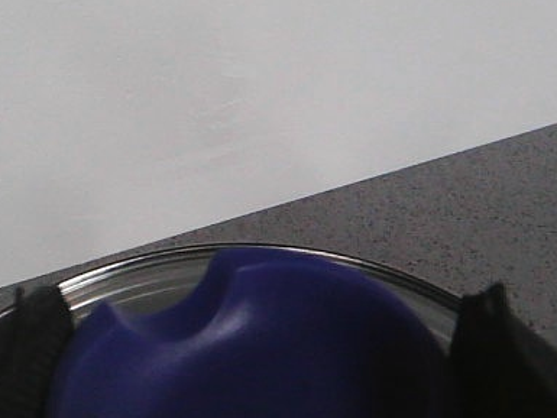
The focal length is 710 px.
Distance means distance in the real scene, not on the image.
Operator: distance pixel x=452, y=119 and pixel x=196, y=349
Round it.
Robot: 42 centimeters
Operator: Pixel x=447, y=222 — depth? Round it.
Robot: 45 centimeters
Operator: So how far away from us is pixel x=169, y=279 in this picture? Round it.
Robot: 24 centimeters
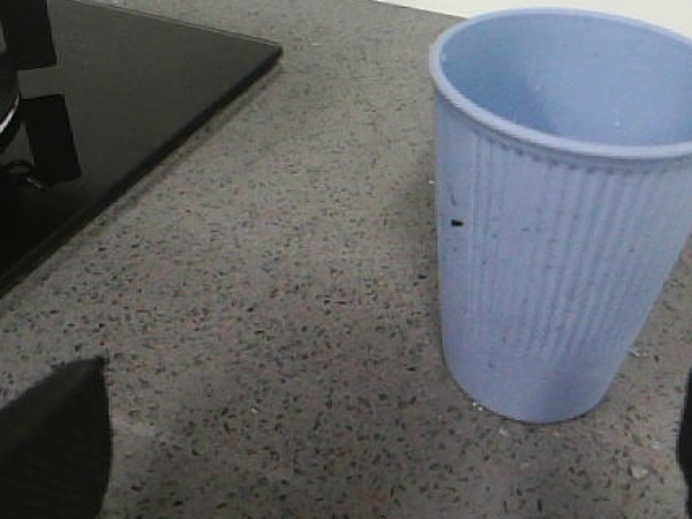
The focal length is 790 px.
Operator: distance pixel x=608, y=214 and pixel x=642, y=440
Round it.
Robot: 10 centimeters
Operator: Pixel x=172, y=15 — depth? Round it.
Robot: 48 centimeters
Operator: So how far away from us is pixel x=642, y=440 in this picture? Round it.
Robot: 24 centimeters
